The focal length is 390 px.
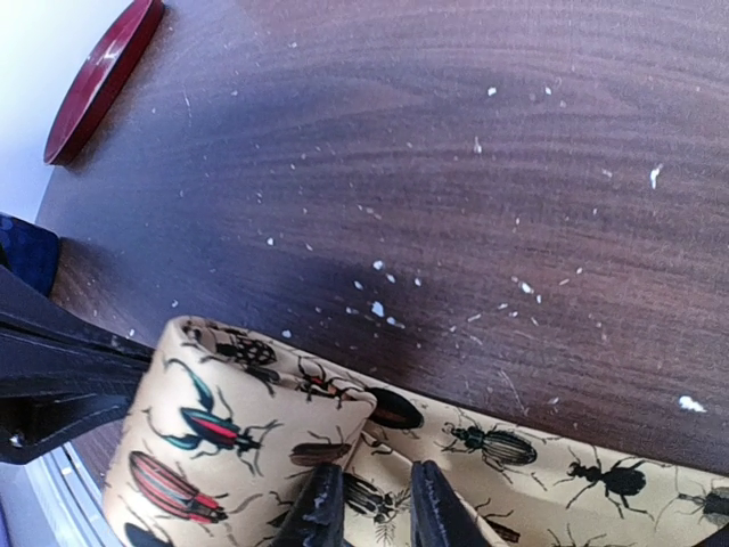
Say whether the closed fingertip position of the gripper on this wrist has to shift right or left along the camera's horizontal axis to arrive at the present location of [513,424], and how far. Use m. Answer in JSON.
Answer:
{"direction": "right", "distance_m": 0.039}

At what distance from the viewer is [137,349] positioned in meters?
0.103

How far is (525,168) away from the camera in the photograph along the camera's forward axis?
0.385ft

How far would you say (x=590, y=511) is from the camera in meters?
0.078

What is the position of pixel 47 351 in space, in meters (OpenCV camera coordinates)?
(-0.090, 0.023, 0.081)

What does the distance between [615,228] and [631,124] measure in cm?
3.9

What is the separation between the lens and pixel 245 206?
0.583 feet

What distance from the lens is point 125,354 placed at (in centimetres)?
10.0

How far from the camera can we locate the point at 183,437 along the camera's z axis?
0.071m

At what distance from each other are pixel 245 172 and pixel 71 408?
0.443 ft

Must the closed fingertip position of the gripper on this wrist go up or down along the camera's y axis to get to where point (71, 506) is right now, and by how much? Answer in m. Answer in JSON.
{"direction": "down", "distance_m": 0.144}

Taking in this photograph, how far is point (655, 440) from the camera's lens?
0.260ft

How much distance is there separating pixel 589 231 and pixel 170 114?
11.35 inches

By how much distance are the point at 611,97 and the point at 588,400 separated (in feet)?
0.329

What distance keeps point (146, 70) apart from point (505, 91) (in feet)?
1.257

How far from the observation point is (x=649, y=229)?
9.4 cm

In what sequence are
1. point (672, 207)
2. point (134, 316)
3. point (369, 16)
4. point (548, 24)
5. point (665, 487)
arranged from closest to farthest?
1. point (665, 487)
2. point (672, 207)
3. point (548, 24)
4. point (369, 16)
5. point (134, 316)

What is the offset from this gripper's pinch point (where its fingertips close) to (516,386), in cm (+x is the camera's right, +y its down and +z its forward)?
(4.1, -2.1, 1.1)

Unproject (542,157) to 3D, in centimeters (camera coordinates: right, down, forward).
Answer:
(5.7, -3.7, 11.5)

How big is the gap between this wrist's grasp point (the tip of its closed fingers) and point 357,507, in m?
0.017

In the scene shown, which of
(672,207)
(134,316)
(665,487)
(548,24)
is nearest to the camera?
(665,487)

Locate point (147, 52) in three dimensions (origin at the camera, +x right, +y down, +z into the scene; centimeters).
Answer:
(-25.8, -25.3, 34.9)

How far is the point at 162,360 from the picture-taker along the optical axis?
7.7cm

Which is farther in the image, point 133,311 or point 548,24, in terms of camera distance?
point 133,311

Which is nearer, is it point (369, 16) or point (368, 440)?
point (368, 440)

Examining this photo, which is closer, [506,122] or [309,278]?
[506,122]

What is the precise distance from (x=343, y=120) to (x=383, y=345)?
0.099 m
